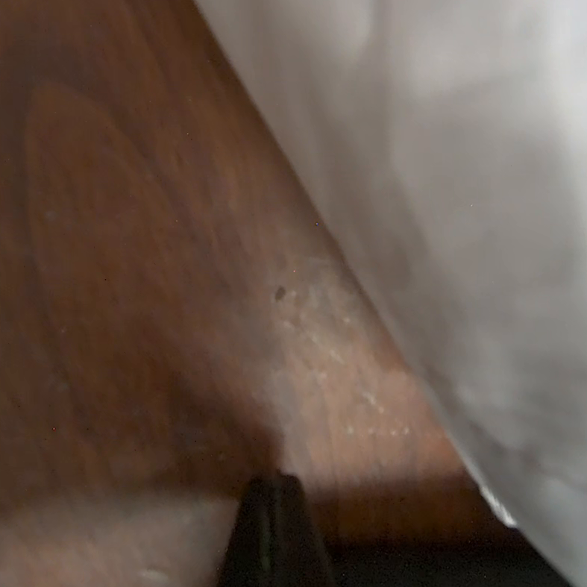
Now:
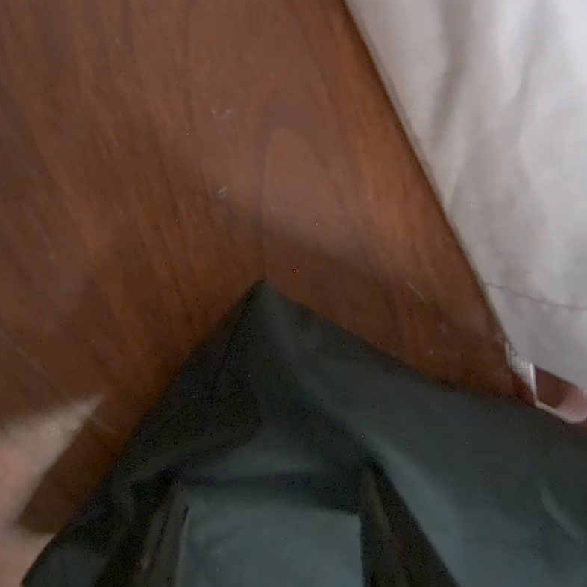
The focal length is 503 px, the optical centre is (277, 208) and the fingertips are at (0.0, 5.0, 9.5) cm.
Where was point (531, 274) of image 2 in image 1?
[458, 385]
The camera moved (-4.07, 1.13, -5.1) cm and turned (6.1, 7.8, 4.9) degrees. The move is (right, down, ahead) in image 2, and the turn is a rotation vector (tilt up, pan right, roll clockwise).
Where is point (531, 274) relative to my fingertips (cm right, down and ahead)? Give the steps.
Match in image 1: (458, 385)
Lens distortion: small
With the camera's turn undone = (458, 385) rotated by (-6.1, -7.8, -4.9) degrees = (406, 425)
Disparity in y = 425 − 274 = 151 px
Pixels from centre = 425 − 208 = 217 px
Depth = (focal length × move down − pixels from centre × move ahead) ÷ disparity = (503 × 1.13 − 217 × (-5.1)) ÷ 151 = (568.39 − (-1106.7)) ÷ 151 = 1675.09 ÷ 151 = 11.1 cm
Right of the camera = (x − centre x) × depth ÷ focal length = (531 − 277) × 11.1 ÷ 503 = 5.6 cm
Down from the camera = (y − centre y) × depth ÷ focal length = (274 − 208) × 11.1 ÷ 503 = 1.5 cm
Offset = (right, down, depth) − fingertips = (5.6, 1.5, 11.1) − (0.0, 5.0, 9.5) = (5.6, -3.5, 1.6) cm
Between the fingers? no
